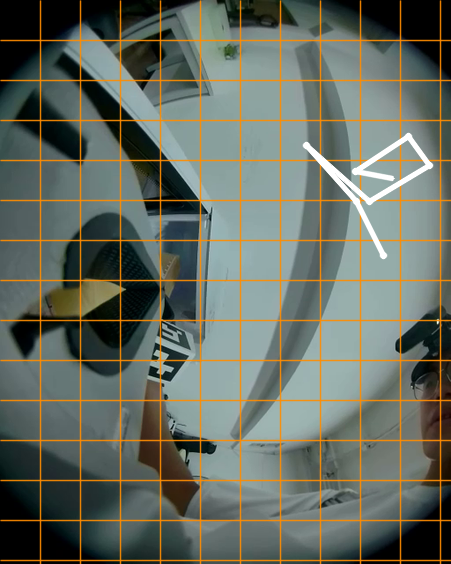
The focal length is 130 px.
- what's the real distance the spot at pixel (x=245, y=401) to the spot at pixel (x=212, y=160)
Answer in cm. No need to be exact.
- 193 cm
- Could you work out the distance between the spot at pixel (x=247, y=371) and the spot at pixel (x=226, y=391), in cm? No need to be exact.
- 38 cm
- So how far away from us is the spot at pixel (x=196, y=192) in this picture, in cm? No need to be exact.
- 19 cm
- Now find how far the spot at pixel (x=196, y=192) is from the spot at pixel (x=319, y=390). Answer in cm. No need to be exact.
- 134 cm
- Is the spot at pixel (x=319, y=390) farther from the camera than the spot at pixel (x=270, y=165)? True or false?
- True
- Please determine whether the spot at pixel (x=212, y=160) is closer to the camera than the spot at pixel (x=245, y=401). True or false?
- True
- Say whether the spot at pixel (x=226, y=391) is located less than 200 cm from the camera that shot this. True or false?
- True
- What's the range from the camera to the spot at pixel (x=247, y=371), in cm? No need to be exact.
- 93 cm
